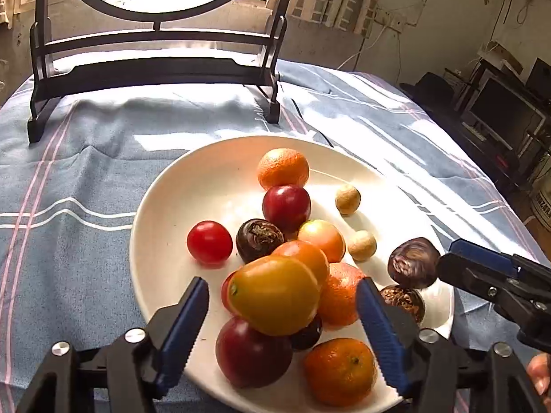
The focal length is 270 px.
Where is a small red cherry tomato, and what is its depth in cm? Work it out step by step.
Location: (209, 242)
Edges: (193, 227), (226, 260)
Span in pixels = sqrt((226 - 193)^2 + (260 - 227)^2) = 47 px
True span ≈ 3.2 cm
Depth = focal length * true span / span in pixels = 270 * 3.2 / 47 = 18.4 cm
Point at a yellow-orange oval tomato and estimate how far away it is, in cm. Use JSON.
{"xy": [274, 295], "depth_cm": 11.6}
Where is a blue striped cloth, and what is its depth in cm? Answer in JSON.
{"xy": [61, 188], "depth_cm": 18.5}
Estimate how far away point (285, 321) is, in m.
0.117
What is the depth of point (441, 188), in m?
0.378
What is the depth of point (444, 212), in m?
0.336
